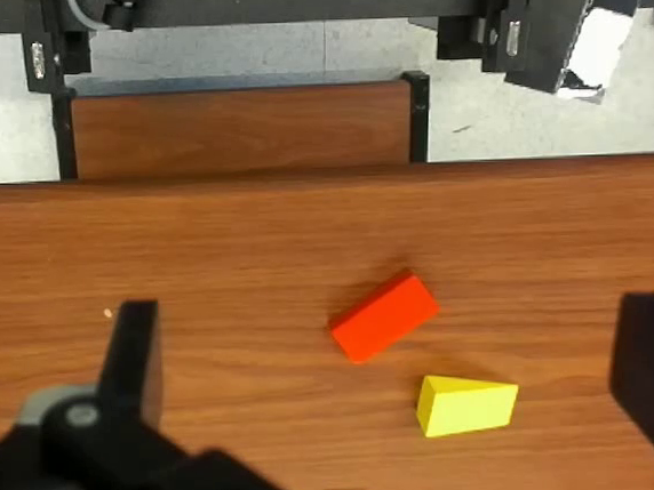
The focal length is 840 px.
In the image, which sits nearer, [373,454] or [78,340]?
[78,340]

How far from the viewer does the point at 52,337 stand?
0.500 metres

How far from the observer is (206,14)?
0.488m

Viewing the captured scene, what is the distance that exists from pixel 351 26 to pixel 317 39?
52 mm

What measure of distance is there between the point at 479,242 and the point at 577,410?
0.452 feet

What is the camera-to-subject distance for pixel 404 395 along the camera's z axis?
0.543 meters

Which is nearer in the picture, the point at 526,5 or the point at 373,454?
the point at 526,5

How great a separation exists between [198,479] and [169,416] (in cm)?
45.1

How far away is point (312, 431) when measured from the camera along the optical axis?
0.544 metres

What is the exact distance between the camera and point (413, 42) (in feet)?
4.048

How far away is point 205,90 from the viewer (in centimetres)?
111.0

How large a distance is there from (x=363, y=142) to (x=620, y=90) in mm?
437

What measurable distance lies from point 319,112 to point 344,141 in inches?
2.10

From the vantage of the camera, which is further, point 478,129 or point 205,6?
point 478,129

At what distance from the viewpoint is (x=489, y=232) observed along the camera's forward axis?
51.1cm

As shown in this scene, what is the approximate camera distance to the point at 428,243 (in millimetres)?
509

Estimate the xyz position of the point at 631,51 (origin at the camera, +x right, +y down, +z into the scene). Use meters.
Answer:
(0.451, -0.289, 1.298)

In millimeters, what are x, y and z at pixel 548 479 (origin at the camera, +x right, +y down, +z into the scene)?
(146, 156, 577)

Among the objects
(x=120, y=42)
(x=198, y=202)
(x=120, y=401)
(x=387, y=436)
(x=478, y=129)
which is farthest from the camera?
(x=478, y=129)

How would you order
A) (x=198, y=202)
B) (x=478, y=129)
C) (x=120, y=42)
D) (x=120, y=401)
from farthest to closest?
(x=478, y=129)
(x=120, y=42)
(x=198, y=202)
(x=120, y=401)

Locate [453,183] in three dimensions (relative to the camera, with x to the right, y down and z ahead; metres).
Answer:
(0.073, -0.036, 0.499)

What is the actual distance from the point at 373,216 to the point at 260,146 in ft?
2.144

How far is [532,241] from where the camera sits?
516 millimetres
